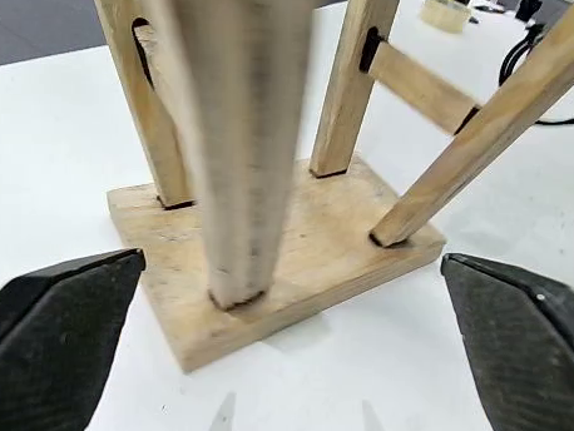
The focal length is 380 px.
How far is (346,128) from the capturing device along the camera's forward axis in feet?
1.068

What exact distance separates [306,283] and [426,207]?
0.097 m

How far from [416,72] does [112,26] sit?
0.178m

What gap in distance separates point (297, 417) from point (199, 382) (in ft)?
0.200

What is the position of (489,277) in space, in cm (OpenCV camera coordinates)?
(4.3, 1.3, 7.8)

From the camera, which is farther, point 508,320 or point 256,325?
point 256,325

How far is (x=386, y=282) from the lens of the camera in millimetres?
309

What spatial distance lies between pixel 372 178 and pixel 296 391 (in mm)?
219

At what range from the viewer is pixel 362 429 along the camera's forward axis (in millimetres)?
214

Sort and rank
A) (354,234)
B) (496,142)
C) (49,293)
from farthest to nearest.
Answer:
1. (354,234)
2. (496,142)
3. (49,293)

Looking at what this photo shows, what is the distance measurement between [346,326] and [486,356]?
196mm

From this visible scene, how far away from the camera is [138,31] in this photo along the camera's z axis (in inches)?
8.22

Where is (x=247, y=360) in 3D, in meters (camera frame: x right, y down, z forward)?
(-0.025, 0.091, 0.234)

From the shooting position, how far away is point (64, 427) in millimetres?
68

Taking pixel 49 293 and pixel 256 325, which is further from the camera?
pixel 256 325

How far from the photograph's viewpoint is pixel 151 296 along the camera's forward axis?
0.238 meters

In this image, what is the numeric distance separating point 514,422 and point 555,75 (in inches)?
6.89

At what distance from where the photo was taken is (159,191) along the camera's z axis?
0.919 ft

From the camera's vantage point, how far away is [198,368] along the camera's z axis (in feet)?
0.736

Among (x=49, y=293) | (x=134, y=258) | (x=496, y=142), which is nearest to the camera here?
(x=49, y=293)

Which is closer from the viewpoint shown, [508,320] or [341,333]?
[508,320]

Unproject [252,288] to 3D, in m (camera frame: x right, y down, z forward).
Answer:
(-0.020, 0.043, 0.222)

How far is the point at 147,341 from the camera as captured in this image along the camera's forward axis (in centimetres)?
23.1
